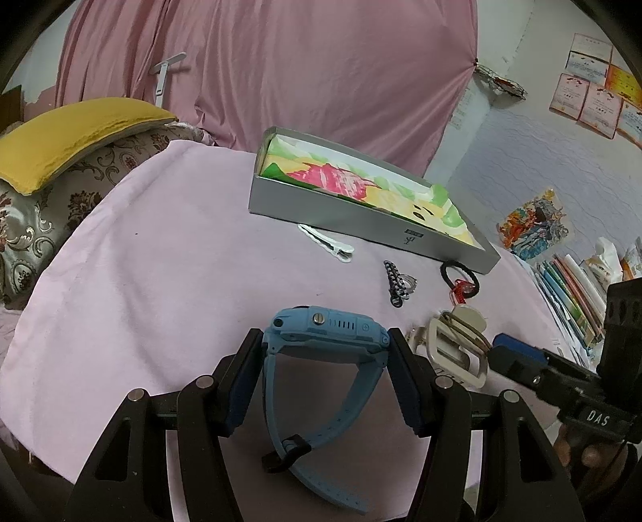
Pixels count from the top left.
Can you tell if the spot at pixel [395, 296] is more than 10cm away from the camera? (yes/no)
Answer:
Yes
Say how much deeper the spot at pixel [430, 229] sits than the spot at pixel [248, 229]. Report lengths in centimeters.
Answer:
4
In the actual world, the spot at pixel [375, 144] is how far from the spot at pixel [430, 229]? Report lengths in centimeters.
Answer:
114
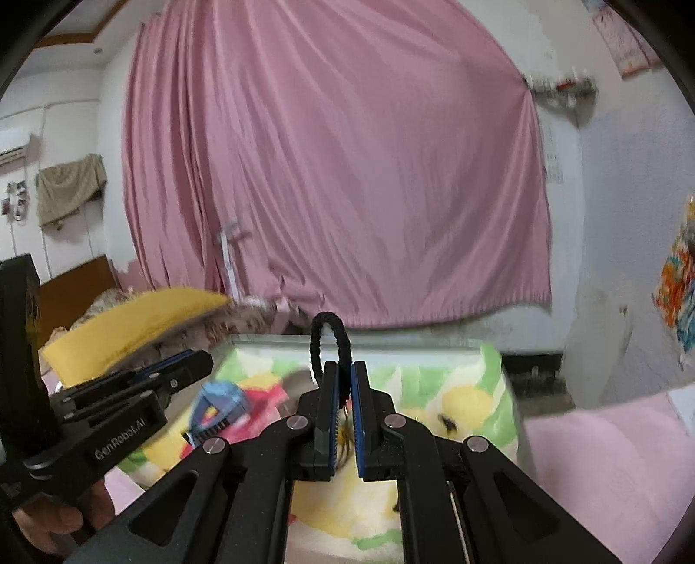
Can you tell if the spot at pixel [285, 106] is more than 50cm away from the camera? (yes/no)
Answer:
Yes
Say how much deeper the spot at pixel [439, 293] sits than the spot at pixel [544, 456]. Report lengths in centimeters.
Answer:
97
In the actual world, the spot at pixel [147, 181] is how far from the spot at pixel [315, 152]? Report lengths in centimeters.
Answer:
119
